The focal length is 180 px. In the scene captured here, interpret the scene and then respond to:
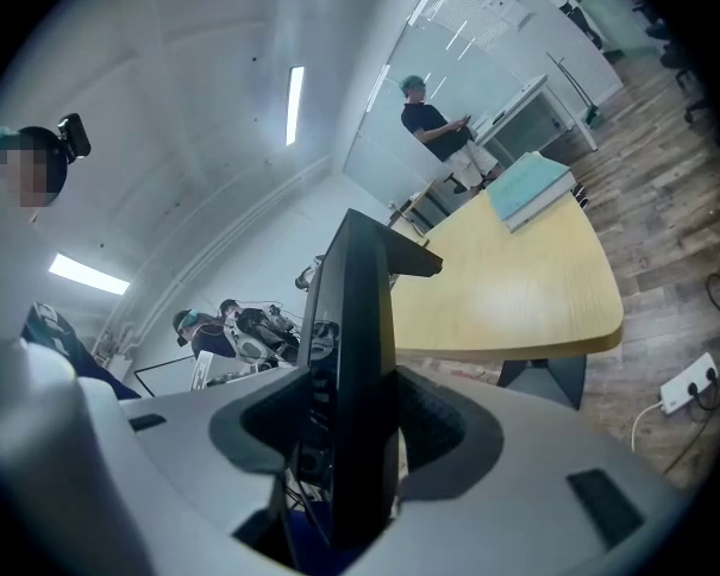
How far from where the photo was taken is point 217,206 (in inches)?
90.10

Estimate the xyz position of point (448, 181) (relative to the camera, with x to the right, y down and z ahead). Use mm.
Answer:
(1505, -1785, 2609)

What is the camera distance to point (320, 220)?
3.56m

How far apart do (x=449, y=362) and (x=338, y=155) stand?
14.259 feet

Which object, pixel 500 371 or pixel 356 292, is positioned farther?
pixel 500 371

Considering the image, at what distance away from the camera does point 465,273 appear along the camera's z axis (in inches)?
14.25

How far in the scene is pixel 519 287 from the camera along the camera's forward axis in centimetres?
21.3

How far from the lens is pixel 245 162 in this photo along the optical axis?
2.39m

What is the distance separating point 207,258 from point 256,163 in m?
1.80

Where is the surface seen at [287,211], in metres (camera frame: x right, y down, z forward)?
(-1.505, -1.597, 3.394)

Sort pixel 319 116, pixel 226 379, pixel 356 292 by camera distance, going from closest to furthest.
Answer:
pixel 356 292, pixel 226 379, pixel 319 116

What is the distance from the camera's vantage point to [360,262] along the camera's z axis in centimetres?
12.1

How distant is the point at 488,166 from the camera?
1.35 m

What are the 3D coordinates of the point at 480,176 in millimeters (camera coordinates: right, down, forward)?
(1195, -1081, 1416)

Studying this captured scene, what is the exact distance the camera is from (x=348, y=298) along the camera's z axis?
11.0 centimetres

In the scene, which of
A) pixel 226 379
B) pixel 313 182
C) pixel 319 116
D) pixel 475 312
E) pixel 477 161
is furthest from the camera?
pixel 313 182

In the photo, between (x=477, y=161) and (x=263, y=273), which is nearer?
(x=477, y=161)

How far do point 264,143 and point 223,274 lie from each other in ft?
8.10

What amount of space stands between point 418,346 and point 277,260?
10.985ft

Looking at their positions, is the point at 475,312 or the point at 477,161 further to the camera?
the point at 477,161

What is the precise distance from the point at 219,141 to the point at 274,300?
276.3 cm

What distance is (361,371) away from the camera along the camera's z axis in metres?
0.10

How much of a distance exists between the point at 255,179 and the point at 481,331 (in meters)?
3.64
